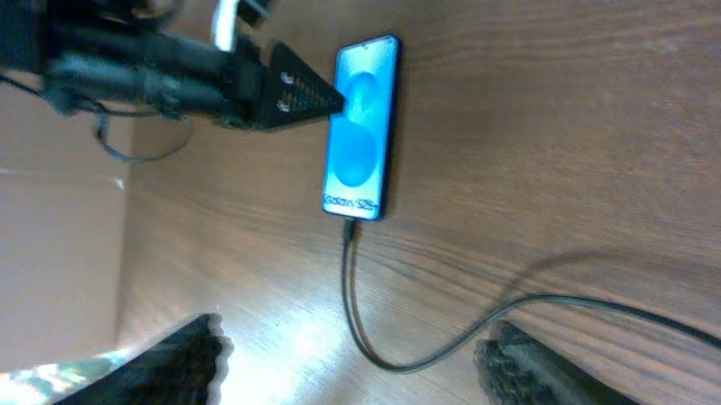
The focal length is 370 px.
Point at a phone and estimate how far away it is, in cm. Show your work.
Pixel: (366, 61)
Edge pixels: (352, 217), (370, 41)
Apparent span = sqrt((370 - 352)**2 + (217 - 41)**2) = 177 px
True span ~ 15.8 cm
Distance = focal length * true span / apparent span = 370 * 15.8 / 177 = 33.0 cm
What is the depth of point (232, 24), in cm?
24.0
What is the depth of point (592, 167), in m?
0.212
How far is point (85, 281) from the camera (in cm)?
77.4
